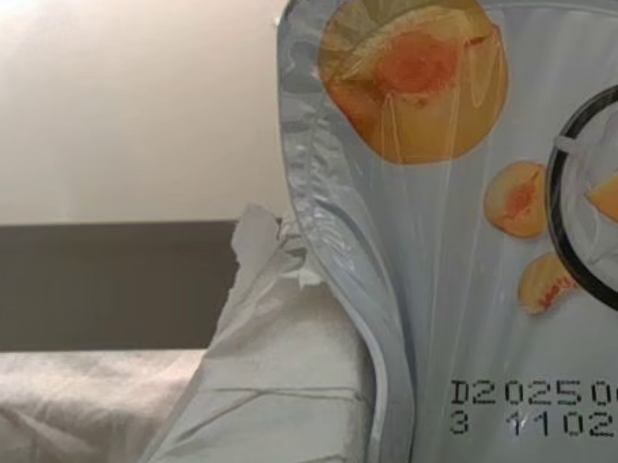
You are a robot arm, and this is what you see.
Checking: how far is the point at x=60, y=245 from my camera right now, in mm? ~464 millimetres
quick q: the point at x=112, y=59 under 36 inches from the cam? Yes
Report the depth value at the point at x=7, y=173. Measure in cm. ~49.7 centimetres
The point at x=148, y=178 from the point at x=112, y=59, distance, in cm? ~13.8 centimetres
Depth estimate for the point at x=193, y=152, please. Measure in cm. ~48.2 centimetres
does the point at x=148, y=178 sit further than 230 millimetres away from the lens Yes
